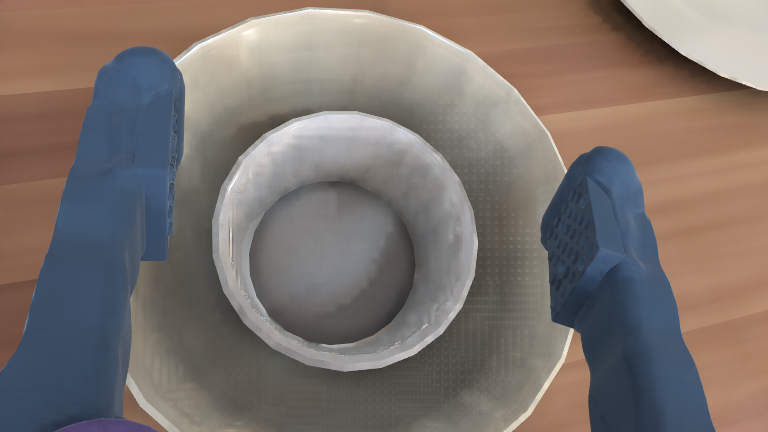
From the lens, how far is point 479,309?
20.4 cm

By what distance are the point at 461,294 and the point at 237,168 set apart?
8.0cm

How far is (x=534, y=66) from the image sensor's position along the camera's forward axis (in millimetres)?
285

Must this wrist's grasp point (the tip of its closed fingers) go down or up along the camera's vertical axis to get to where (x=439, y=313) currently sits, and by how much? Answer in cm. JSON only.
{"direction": "down", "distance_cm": 4.6}

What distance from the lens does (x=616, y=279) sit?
0.105 m

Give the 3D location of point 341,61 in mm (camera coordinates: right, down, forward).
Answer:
(-15, -55, 198)

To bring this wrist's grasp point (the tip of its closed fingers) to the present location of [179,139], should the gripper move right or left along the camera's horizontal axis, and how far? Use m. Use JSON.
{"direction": "left", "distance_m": 0.044}

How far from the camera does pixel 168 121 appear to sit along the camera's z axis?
4.09 inches

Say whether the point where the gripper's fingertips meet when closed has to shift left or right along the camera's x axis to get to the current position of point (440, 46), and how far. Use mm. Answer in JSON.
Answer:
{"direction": "right", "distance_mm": 20}

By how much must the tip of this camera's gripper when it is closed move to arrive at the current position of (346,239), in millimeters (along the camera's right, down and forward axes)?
(-14, 25, 80)

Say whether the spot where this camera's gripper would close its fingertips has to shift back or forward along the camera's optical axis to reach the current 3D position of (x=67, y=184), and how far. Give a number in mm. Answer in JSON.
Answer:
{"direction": "back", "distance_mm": 49}

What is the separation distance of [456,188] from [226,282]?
79 millimetres

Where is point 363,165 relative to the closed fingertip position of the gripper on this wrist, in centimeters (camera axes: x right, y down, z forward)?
(-0.7, -0.3, 7.4)

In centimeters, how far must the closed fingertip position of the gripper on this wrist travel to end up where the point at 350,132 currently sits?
5.8

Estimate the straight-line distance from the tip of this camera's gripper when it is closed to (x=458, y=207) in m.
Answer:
0.058

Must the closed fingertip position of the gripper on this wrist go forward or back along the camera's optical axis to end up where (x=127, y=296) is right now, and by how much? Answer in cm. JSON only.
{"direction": "back", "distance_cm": 5.8}

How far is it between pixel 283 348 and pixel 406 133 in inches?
3.14

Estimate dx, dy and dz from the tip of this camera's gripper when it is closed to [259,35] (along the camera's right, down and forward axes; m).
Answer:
(-0.039, -0.042, 0.043)

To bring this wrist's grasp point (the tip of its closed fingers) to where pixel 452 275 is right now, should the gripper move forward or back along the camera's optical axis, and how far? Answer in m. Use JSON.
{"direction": "forward", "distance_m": 0.049}

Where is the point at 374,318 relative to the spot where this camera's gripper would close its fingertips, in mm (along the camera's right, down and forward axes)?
(-3, 54, 74)
